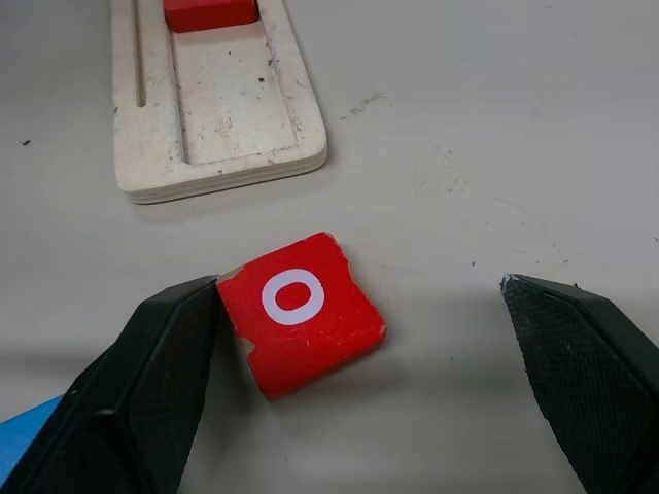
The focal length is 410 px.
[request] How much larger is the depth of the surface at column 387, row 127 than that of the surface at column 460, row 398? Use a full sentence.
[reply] The surface at column 387, row 127 sits deeper in the scene than the surface at column 460, row 398, by 0.036 meters.
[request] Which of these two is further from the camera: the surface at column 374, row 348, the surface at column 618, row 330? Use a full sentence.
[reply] Of the surface at column 374, row 348 and the surface at column 618, row 330, the one farther from the camera is the surface at column 374, row 348.
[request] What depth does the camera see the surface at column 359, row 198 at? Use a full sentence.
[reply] The surface at column 359, row 198 lies at roughly 0.111 meters from the camera.
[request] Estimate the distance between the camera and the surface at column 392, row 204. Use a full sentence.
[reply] The distance from the camera to the surface at column 392, row 204 is 0.110 meters.
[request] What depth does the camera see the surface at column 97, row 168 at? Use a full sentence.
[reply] The image puts the surface at column 97, row 168 at a depth of 0.117 meters.
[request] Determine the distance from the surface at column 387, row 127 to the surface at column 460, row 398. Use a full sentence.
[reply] The real-world distance between the surface at column 387, row 127 and the surface at column 460, row 398 is approximately 0.078 meters.
